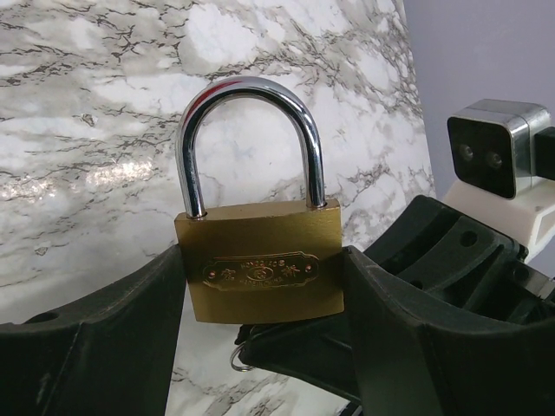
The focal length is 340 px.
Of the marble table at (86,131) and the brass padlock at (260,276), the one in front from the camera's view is the brass padlock.
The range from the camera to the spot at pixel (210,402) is 21.4 cm.
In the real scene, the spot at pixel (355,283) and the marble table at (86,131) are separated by 15.3 cm, point to point.
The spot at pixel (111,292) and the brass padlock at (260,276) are 5.9 cm apart.
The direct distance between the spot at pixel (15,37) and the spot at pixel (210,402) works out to 22.4 cm.
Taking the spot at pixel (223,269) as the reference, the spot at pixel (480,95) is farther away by 36.8 cm.
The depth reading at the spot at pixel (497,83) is 49.1 cm.
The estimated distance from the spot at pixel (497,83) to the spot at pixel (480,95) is 2.5 cm.
